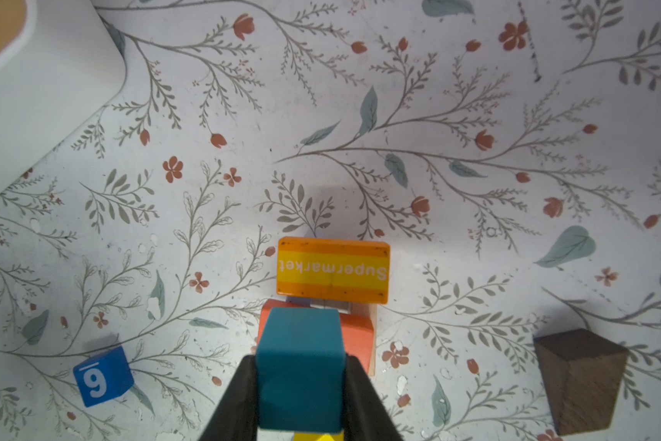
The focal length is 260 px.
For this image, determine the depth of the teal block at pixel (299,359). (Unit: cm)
8.3 cm
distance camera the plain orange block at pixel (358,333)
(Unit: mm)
131 mm
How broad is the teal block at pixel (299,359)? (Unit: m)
0.028 m
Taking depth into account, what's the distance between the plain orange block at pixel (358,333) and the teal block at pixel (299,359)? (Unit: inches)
2.2 in
